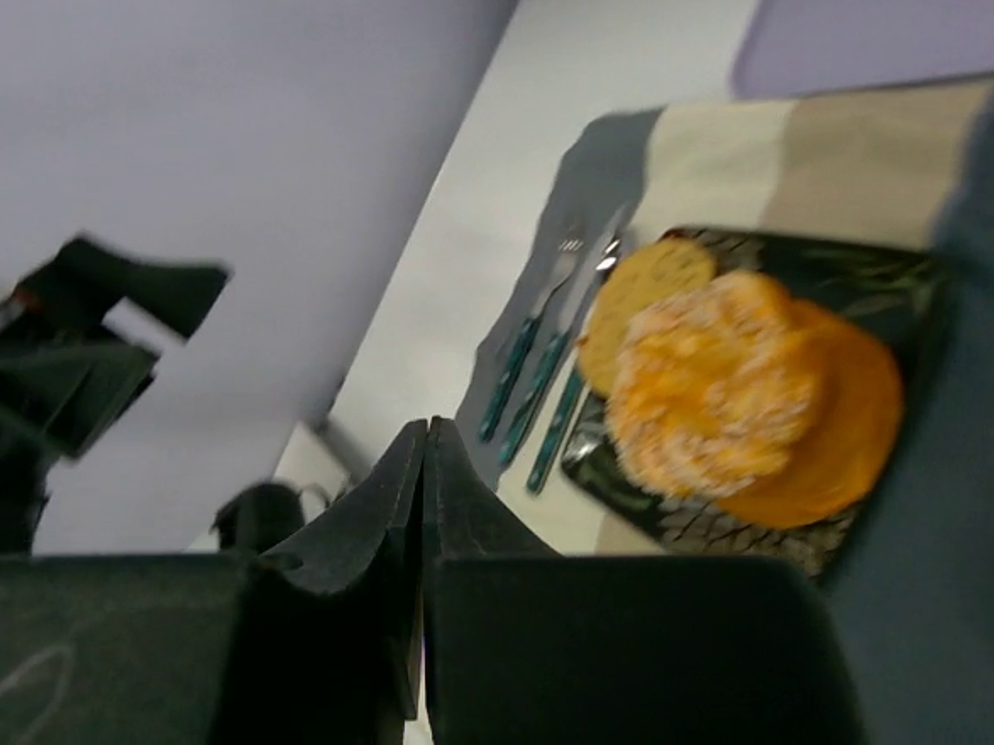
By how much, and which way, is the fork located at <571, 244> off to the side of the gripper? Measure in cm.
Right 10.6 cm.
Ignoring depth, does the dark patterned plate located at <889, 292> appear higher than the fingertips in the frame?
Yes.
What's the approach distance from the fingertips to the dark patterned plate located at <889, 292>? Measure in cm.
Around 15.6 cm.
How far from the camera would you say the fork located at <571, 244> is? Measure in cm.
Around 57.4 cm.
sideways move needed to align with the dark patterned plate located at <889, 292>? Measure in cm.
Right 22.9 cm.
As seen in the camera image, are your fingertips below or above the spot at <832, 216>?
Below.
